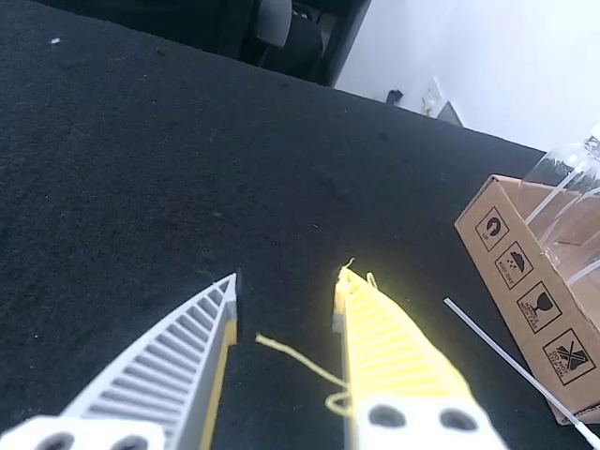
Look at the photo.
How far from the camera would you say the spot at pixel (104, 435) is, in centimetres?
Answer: 6.5
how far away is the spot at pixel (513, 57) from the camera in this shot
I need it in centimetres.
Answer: 120.5
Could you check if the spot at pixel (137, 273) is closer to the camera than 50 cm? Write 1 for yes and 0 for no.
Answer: 1
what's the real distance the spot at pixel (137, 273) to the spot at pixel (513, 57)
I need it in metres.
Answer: 1.306
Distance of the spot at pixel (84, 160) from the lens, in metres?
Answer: 0.273
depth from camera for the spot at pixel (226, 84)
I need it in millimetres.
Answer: 394
